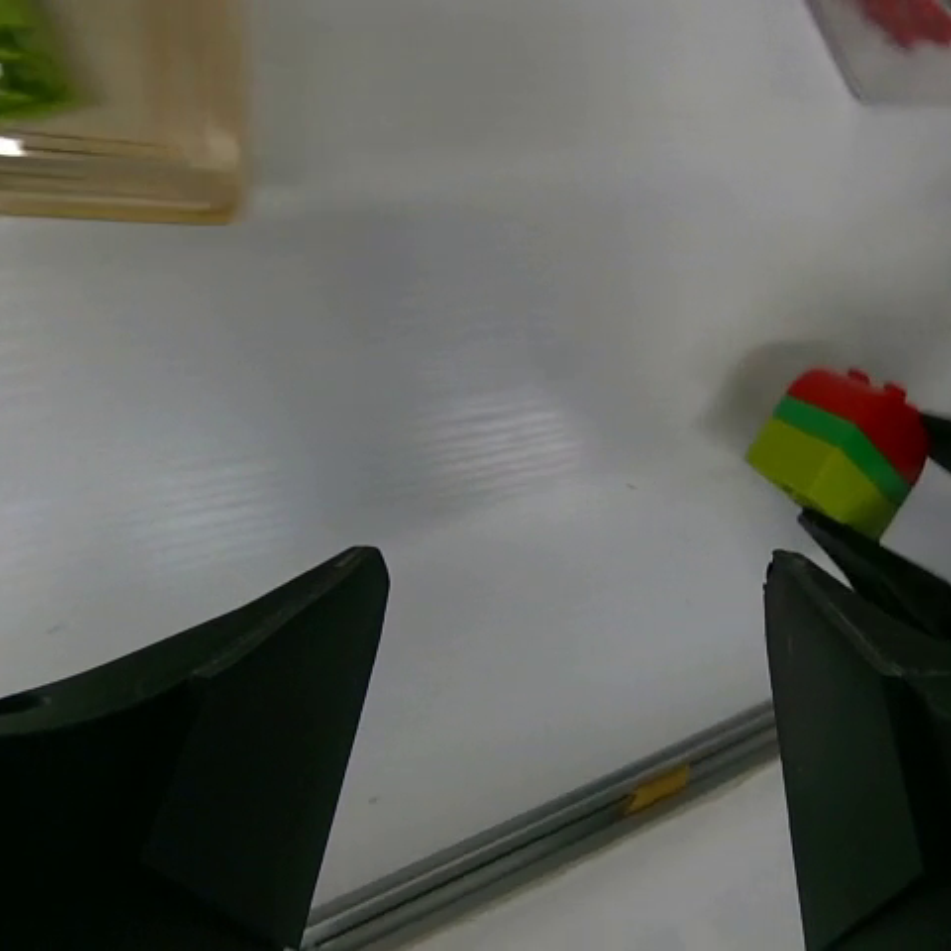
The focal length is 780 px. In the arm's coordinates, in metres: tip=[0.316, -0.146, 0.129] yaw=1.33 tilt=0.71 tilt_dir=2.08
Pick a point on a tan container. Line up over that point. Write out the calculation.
Tan container: at (98, 137)
Going straight down, the gripper lands at: (367, 401)
Gap right in the image: about -0.057 m
Gap up in the image: about 0.077 m
Image right, in the arm's axes = (cos(yaw), sin(yaw)) = (cos(1.33), sin(1.33)) = (0.238, 0.971)
Image up, in the arm's axes = (-sin(yaw), cos(yaw)) = (-0.971, 0.238)
Move = gap right * image right + gap up * image up = -0.057 * (0.238, 0.971) + 0.077 * (-0.971, 0.238) = (-0.088, -0.037) m
Goal = tip + move = (0.316, -0.146) + (-0.088, -0.037) = (0.228, -0.183) m
Length of the move = sqrt((-0.088)^2 + (-0.037)^2) = 0.095 m
Lined up to begin with (within 0.02 m)? 0.095 >= 0.02, so no
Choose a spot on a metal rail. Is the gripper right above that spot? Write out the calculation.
Metal rail: at (551, 843)
Going straight down, the gripper lands at: (367, 401)
Gap right in the image: about 0.064 m
Gap up in the image: about -0.237 m
Image right, in the arm's axes = (cos(yaw), sin(yaw)) = (cos(1.33), sin(1.33)) = (0.238, 0.971)
Image up, in the arm's axes = (-sin(yaw), cos(yaw)) = (-0.971, 0.238)
Move = gap right * image right + gap up * image up = 0.064 * (0.238, 0.971) + (-0.237) * (-0.971, 0.238) = (0.245, 0.006) m
Goal = tip + move = (0.316, -0.146) + (0.245, 0.006) = (0.561, -0.140) m
Length of the move = sqrt(0.245^2 + 0.006^2) = 0.245 m
Lined up (within 0.02 m)? 0.245 >= 0.02, so no
